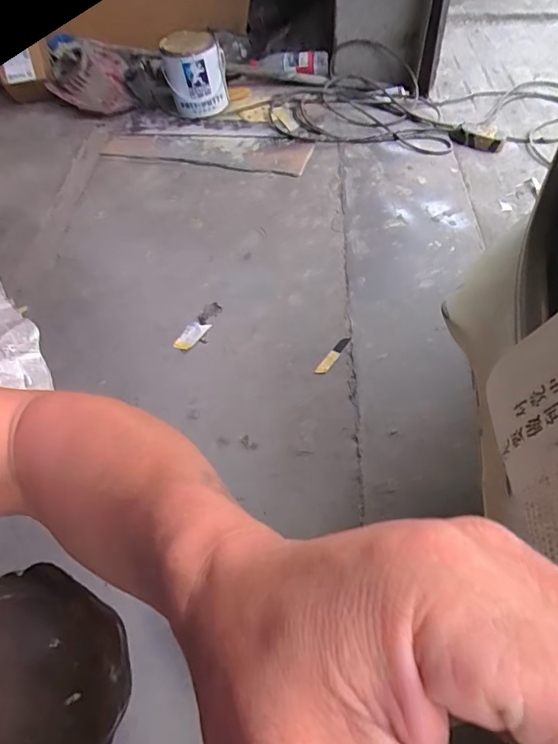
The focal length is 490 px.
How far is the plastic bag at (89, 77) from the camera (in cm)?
128.4
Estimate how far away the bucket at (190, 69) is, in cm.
120.6
